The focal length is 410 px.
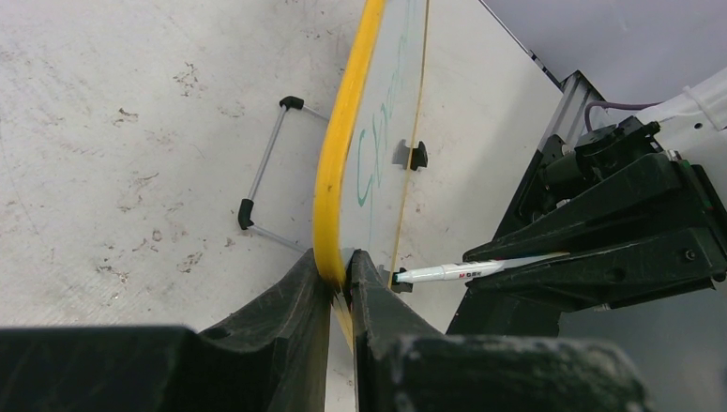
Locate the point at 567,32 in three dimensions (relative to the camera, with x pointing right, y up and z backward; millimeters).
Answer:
(360, 307, -726)

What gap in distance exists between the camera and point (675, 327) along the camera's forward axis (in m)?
0.635

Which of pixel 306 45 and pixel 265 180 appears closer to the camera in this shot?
pixel 265 180

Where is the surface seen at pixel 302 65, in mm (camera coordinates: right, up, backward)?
(-67, 155, -447)

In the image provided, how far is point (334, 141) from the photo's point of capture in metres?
0.108

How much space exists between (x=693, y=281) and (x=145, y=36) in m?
0.447

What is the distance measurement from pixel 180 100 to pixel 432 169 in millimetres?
283

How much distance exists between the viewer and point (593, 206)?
23.4cm

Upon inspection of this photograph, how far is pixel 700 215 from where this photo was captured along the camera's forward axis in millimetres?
203

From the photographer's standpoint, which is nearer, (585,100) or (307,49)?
(307,49)

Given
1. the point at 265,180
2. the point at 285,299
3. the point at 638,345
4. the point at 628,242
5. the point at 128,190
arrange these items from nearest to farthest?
the point at 285,299 < the point at 628,242 < the point at 128,190 < the point at 265,180 < the point at 638,345

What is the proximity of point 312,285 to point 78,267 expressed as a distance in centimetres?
25.6

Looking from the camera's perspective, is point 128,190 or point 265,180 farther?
point 265,180

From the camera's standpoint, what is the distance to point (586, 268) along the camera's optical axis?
22.9 cm

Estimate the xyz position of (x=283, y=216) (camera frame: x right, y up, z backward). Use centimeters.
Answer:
(-7.3, -1.0, -37.0)

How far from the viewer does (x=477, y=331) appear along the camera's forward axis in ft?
1.422

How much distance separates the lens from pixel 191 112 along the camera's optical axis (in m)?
0.362

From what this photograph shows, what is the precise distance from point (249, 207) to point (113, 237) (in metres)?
0.106

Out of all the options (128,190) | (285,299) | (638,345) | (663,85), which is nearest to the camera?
(285,299)

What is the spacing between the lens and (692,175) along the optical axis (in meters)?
0.210

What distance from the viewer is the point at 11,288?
255 mm

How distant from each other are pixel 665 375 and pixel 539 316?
0.256 metres

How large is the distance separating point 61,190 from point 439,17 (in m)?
0.540
